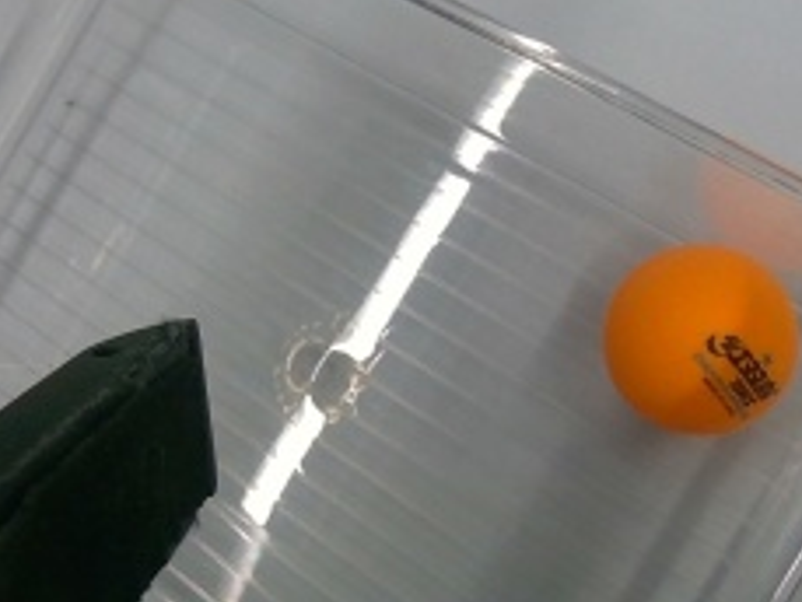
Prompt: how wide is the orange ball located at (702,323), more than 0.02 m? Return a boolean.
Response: true

